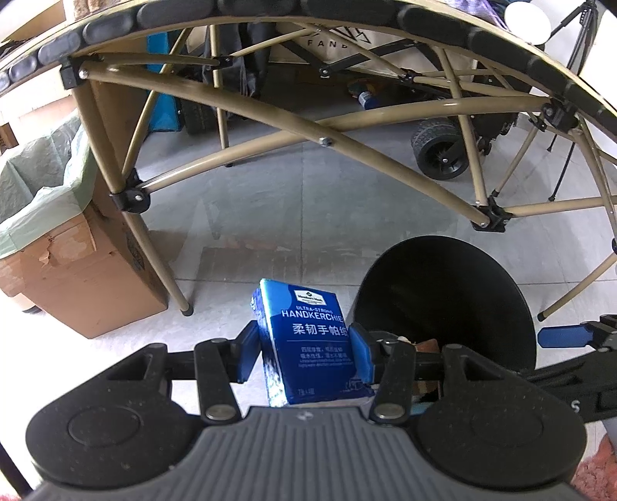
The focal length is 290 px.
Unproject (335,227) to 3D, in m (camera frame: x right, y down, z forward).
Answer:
(0.065, -0.068, 0.647)

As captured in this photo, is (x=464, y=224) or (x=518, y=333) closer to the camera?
(x=518, y=333)

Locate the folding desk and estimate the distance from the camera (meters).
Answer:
[148,248], 0.333 meters

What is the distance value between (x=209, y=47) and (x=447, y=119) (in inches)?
25.62

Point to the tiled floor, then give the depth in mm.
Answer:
[308,200], 686 mm

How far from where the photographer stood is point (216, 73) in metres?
0.502

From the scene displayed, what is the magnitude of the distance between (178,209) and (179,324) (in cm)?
29.5

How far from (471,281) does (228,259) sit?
455 mm

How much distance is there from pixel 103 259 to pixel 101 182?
0.106 m

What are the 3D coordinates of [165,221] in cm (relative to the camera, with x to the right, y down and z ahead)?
(-33.7, -8.5, 62.6)

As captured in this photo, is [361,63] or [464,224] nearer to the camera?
[361,63]

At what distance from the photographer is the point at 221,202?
667 mm

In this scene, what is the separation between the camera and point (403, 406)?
2.36 inches

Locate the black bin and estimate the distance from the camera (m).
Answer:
(447, 292), 0.360 m

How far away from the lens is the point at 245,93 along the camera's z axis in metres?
0.601

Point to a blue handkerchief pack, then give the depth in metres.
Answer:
[312,339], 0.134 metres

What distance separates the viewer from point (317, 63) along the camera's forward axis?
0.580 meters

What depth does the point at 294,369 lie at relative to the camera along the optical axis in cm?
11.8

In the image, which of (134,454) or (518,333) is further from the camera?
(518,333)

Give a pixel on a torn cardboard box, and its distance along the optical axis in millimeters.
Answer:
[77,277], 317 millimeters

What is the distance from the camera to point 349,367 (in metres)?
0.132

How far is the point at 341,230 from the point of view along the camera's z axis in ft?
2.113
